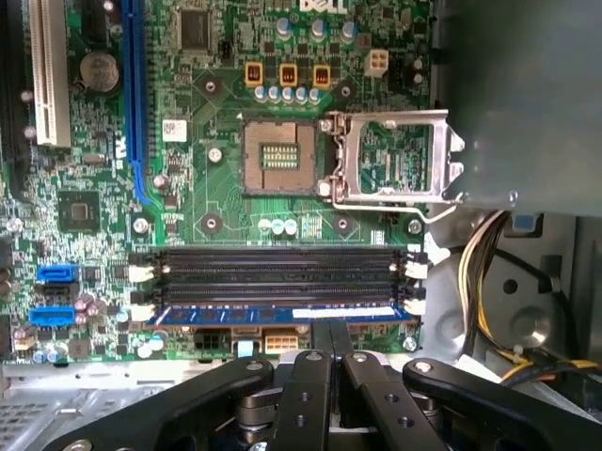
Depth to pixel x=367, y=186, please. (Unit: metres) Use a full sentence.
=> The camera is separated from pixel x=367, y=186 by 0.216 metres.
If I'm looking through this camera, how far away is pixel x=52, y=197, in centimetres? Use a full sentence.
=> The distance between the lens and pixel x=52, y=197 is 20.2 centimetres.
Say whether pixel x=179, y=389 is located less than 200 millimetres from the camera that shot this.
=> Yep.
